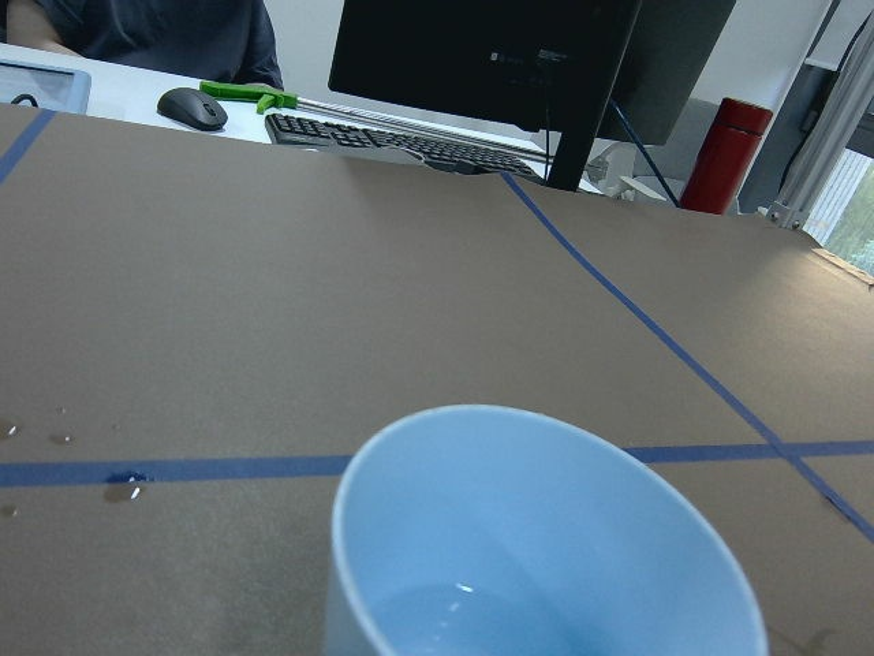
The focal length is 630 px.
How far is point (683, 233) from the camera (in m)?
0.634
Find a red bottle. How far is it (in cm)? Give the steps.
Location: (710, 155)
Opposite edges: (700, 147), (747, 169)
Size in pixels = √((747 - 700)² + (169 - 147)²) = 52 px
Real size ≈ 6.3 cm
Depth = focal length · real size / size in pixels = 630 · 6.3 / 52 = 76.3 cm
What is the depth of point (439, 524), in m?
0.164
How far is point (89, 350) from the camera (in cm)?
25.8
